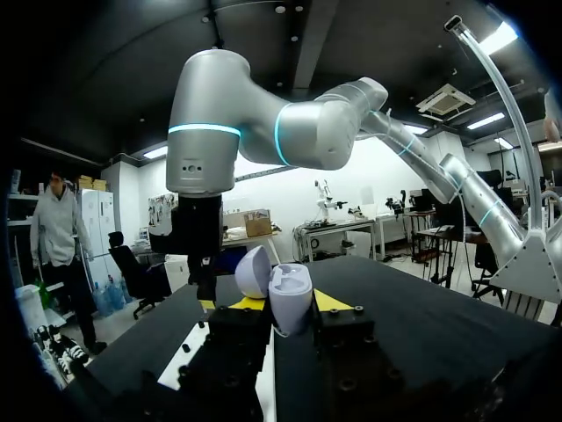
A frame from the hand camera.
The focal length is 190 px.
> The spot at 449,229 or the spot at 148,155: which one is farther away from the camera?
The spot at 148,155.
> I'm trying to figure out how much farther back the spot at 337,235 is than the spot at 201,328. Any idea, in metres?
Roughly 2.96 m.
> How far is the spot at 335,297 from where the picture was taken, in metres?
Roughly 0.38 m.
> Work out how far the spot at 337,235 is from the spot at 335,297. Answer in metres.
Roughly 2.94 m.
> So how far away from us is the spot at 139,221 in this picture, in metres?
Roughly 2.80 m.
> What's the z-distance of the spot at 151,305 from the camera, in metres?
Roughly 1.75 m.
